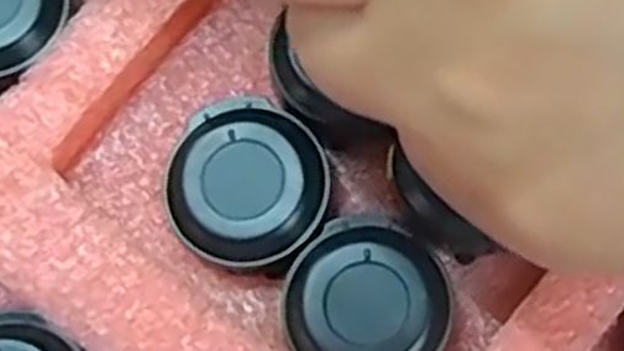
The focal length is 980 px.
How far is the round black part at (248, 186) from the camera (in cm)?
17.8
